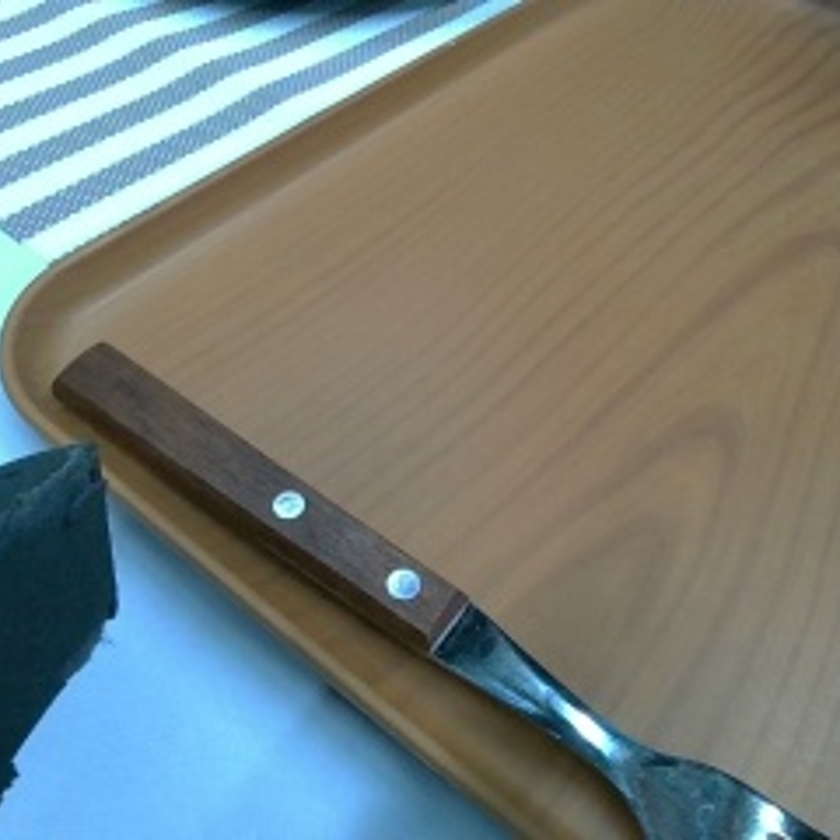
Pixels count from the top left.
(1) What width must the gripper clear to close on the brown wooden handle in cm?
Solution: around 1.4 centimetres
